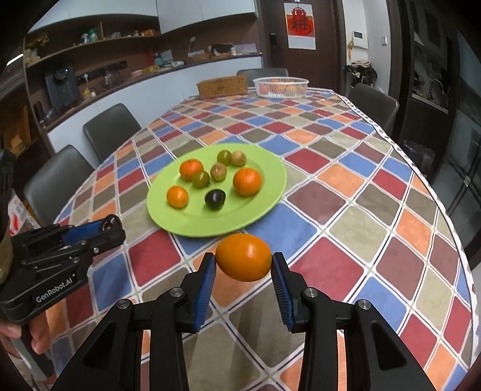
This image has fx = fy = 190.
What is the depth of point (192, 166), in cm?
28.8
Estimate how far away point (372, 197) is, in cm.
24.0
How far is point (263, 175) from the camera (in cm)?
28.2
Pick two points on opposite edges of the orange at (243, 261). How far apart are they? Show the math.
True size ≈ 3.1 cm
Endpoints: (243, 233), (243, 281)
Size in pixels = 281 - 233 = 48 px
